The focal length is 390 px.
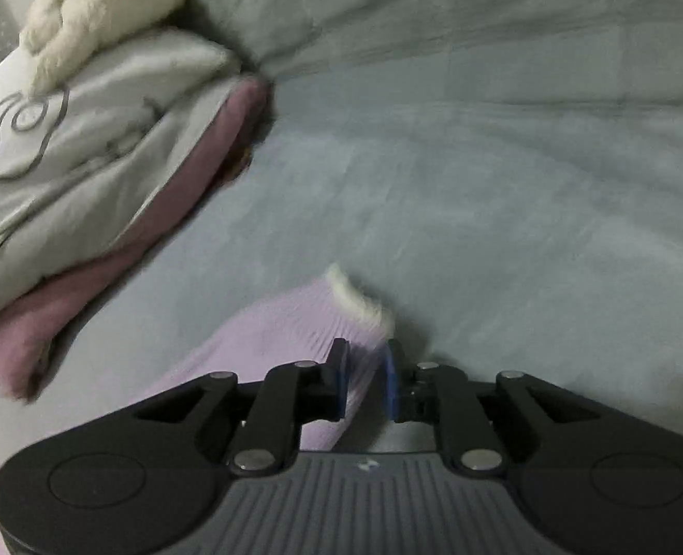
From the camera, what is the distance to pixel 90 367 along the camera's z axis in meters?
0.308

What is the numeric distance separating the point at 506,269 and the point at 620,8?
202 mm

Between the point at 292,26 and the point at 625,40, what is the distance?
330 mm

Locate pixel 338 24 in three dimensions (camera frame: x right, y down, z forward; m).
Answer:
(-0.007, -0.249, 0.321)

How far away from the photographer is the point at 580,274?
164 mm

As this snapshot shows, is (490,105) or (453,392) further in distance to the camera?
(490,105)

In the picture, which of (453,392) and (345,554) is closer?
(345,554)

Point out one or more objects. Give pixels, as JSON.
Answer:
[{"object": "white-edged cuff", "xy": [358, 301]}]

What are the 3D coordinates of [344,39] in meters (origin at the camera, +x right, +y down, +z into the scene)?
(-0.001, -0.237, 0.331)

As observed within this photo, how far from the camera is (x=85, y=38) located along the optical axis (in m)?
0.308

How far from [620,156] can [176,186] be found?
15.65 inches

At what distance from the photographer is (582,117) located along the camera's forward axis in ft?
0.700

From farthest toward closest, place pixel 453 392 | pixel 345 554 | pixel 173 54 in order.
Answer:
pixel 173 54 → pixel 453 392 → pixel 345 554

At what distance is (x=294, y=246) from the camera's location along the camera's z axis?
0.279 m

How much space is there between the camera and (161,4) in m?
0.367

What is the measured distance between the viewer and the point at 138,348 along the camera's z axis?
0.946 ft

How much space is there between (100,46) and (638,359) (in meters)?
0.561

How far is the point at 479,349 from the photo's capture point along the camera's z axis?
0.167m
